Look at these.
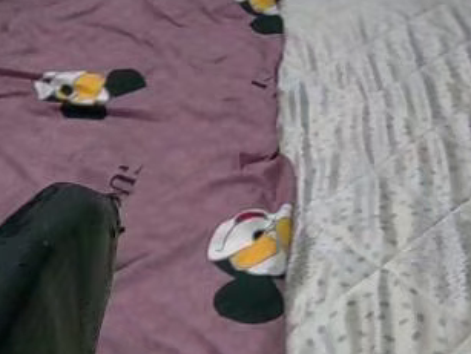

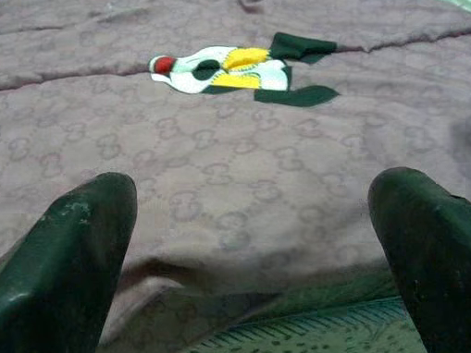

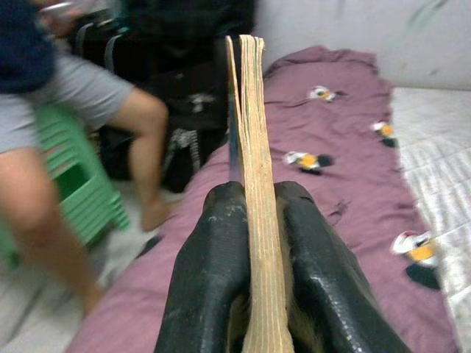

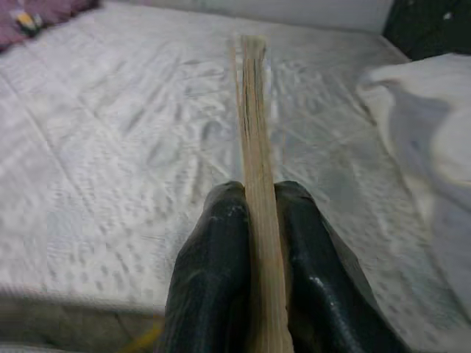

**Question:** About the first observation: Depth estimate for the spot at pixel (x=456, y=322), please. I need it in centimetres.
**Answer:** 49.1

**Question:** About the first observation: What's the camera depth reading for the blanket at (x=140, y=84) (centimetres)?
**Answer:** 75.6

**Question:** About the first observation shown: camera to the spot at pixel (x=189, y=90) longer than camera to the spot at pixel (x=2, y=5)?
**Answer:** No.

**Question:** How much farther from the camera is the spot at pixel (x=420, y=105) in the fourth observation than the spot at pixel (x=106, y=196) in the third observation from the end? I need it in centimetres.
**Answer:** 43.8

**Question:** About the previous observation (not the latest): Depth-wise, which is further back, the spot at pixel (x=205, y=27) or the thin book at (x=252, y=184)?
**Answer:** spot at pixel (x=205, y=27)

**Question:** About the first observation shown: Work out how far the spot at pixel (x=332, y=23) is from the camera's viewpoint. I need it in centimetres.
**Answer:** 86.8

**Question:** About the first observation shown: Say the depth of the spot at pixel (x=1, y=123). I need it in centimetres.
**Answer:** 72.2

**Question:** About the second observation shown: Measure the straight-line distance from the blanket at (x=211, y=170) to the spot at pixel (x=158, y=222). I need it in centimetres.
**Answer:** 3.6

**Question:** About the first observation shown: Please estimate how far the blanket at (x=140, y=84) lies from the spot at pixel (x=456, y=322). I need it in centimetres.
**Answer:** 45.3

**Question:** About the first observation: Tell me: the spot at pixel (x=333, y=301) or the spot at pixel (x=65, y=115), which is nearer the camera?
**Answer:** spot at pixel (x=333, y=301)

